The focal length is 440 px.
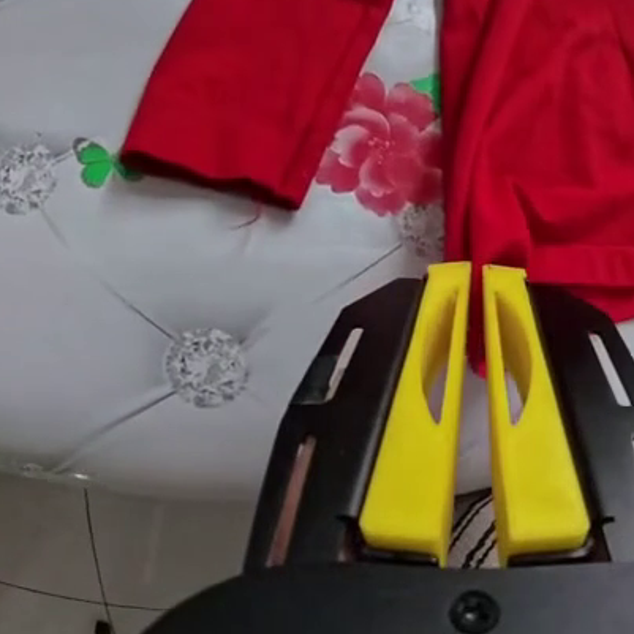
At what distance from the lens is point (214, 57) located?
0.186 m

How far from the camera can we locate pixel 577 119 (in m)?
0.215

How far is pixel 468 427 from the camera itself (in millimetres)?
208

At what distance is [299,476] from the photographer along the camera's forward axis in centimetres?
7.6

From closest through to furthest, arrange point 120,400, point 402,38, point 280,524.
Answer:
point 280,524
point 120,400
point 402,38

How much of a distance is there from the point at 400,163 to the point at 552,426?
16.2cm

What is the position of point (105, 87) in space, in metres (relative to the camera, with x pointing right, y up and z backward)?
(-0.103, 0.096, -0.182)

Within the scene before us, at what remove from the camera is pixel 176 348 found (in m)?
0.181

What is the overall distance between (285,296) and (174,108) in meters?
0.092

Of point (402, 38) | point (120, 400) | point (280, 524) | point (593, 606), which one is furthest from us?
point (402, 38)

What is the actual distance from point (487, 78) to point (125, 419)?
234mm

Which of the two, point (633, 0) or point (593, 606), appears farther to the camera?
point (633, 0)

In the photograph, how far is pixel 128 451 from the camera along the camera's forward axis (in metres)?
0.182

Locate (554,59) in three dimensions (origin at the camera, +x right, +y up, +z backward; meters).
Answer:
(0.133, 0.158, -0.213)

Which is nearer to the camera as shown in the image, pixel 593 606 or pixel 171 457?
pixel 593 606

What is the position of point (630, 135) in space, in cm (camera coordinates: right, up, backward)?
(19.5, 11.8, -22.0)

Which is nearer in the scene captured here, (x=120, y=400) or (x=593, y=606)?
(x=593, y=606)

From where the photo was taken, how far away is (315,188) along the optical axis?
195mm

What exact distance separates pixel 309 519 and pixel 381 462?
1.6 cm

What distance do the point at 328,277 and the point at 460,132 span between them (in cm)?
9.6

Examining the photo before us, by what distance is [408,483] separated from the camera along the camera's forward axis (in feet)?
0.230

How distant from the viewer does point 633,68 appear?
0.733 ft

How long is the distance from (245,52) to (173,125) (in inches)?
1.96
